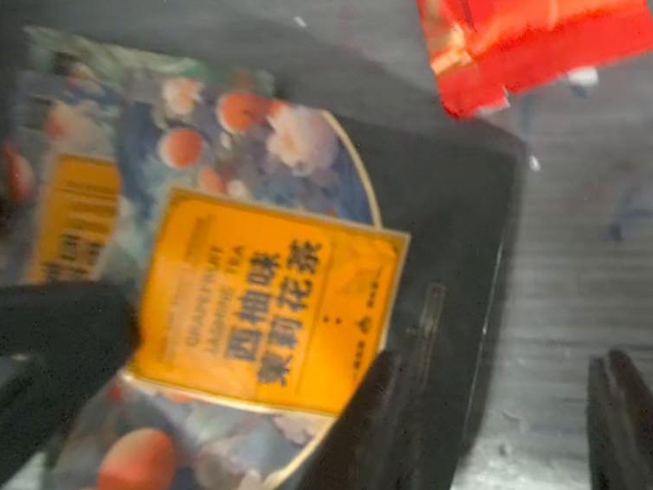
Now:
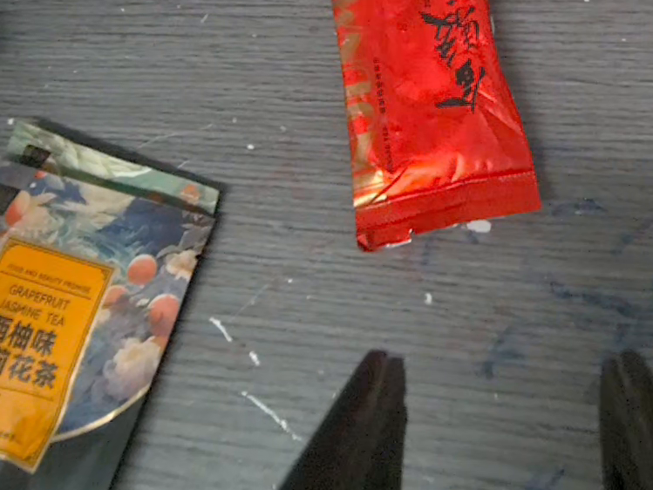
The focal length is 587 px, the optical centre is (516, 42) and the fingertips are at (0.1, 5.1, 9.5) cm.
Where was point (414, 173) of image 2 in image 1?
[500, 24]
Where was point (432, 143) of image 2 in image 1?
out of view
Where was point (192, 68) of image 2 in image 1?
out of view
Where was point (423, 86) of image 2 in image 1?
out of view
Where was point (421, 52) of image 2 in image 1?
out of view
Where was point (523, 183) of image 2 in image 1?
[634, 19]
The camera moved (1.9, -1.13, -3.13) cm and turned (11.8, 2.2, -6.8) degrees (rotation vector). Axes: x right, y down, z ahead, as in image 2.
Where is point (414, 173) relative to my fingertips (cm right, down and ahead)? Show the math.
Same point in image 1: (500, 24)
Lens distortion: small
Corrected for the turn = (500, 24) rotated by (-11.8, -2.2, 6.8) degrees = (472, 143)
Shift in x = 472 - 414 = 58 px
Pixels from centre = 472 - 516 = -44 px
Depth = (focal length * move right - pixels from centre * move ahead) / shift = (587 * 1.9 - (-44) * (-3.13)) / 58 = (1115.3 - 137.72) / 58 = 977.58 / 58 = 16.9 cm
Right of the camera ~ -2.9 cm
Down from the camera ~ 3.5 cm
Offset = (right, down, depth) - fingertips = (-2.9, 3.5, 16.9) - (0.1, 5.1, 9.5) = (-3.0, -1.6, 7.4) cm
Between the fingers? no
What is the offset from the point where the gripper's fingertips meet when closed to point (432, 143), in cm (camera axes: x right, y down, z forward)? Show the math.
Same point in image 1: out of view, so can't triangulate
Depth by eye ~ 16.9 cm
Right of the camera ~ -2.4 cm
Down from the camera ~ 2.7 cm
Offset = (right, down, depth) - fingertips = (-2.4, 2.7, 16.9) - (0.1, 5.1, 9.5) = (-2.5, -2.4, 7.4) cm
Between the fingers? no
